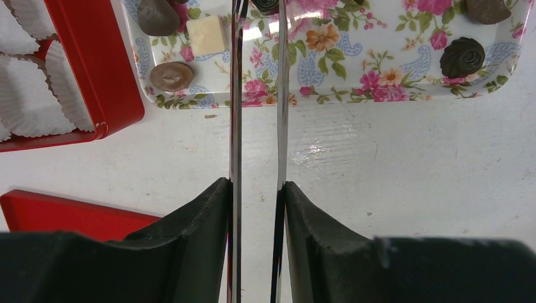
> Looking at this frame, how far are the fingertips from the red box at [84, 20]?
18.6 cm
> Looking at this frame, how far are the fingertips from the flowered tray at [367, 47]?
14.9 cm
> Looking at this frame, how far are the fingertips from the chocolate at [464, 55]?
17.7 cm
